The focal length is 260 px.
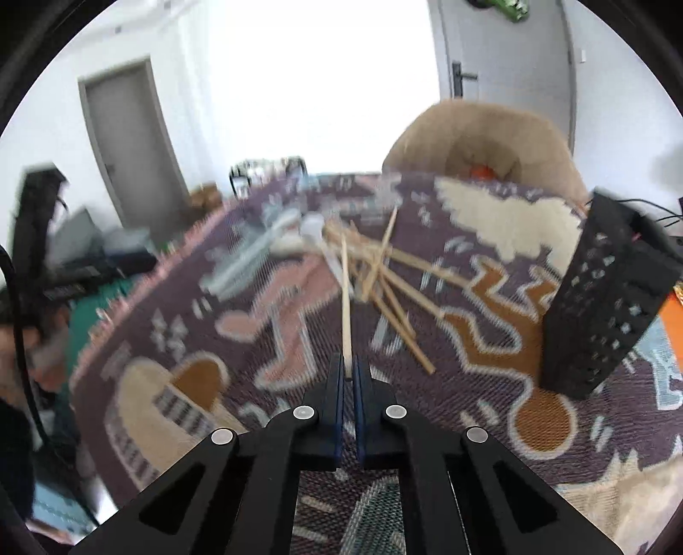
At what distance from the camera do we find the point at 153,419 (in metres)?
0.158

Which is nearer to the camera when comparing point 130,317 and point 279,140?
point 130,317

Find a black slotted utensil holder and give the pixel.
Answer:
(598, 299)

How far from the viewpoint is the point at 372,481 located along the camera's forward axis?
120 millimetres

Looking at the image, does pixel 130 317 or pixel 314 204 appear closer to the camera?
pixel 130 317

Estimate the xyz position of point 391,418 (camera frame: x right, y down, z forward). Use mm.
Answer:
(14, 39, 75)

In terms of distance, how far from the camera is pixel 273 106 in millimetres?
1531

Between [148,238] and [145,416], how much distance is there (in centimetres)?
147.3

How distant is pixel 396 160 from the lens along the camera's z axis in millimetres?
658

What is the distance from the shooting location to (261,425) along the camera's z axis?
0.153 metres

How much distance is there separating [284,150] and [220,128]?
0.702 m

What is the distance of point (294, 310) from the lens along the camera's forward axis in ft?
0.761

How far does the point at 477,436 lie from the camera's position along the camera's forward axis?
0.063 metres

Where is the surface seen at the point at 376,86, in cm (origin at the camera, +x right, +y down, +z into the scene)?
(19.0, -127.9, 124.0)

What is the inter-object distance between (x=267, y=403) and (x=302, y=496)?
7.0cm

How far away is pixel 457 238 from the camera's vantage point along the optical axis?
0.282 metres

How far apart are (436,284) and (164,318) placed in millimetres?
293

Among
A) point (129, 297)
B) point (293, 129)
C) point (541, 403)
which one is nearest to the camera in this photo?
point (541, 403)
